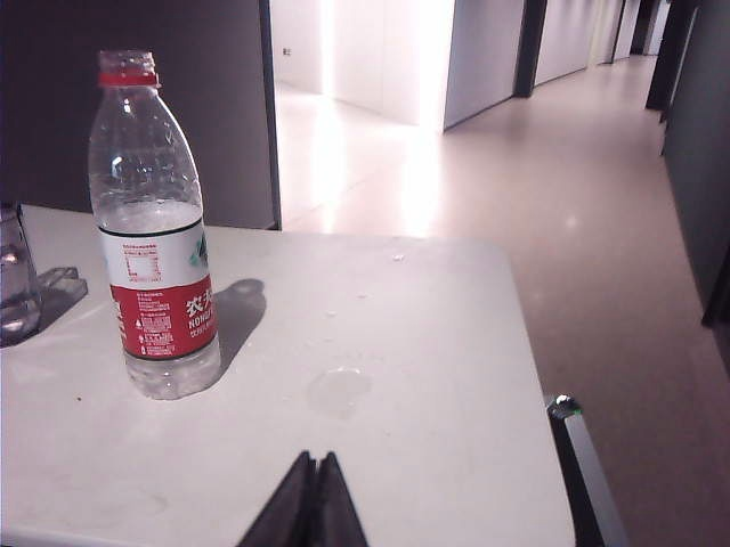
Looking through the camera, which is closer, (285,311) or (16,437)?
(16,437)

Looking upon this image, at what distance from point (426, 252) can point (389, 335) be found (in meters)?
0.190

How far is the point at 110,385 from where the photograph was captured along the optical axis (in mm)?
385

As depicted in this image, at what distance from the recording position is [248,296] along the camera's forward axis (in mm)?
514

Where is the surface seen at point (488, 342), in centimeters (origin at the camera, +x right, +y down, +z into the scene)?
(10.1, 6.1, 44.8)

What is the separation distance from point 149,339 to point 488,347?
0.872 ft

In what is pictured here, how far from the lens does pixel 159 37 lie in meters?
1.730

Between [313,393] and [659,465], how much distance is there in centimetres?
132.6

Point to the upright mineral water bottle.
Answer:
(154, 228)

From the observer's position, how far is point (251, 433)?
0.343m

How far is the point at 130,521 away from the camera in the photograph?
0.282 meters

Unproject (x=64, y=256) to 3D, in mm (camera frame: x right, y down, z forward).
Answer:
(-345, -17, 587)

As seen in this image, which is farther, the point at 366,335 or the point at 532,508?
the point at 366,335

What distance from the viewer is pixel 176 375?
36.4cm

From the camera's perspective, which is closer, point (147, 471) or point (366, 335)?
point (147, 471)

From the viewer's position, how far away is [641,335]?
192.3 cm

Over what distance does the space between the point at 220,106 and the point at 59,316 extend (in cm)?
179.9

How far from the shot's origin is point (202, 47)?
6.333 ft
